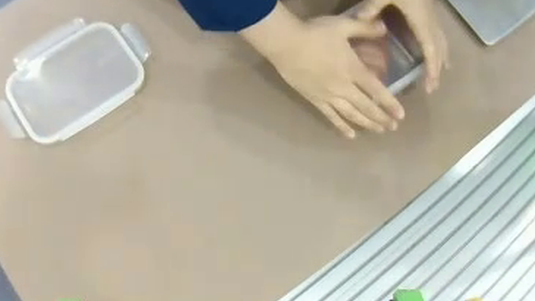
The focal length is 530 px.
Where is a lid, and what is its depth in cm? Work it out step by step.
Location: (82, 69)
Edges: (15, 115), (126, 41)
Span in pixels = sqrt((126 - 15)^2 + (115 - 41)^2) = 133 px
Real span: about 19.3 cm
Depth = focal length * real span / span in pixels = 530 * 19.3 / 133 = 76.9 cm
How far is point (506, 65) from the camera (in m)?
0.81
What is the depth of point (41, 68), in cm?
73.0
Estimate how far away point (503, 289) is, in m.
0.84
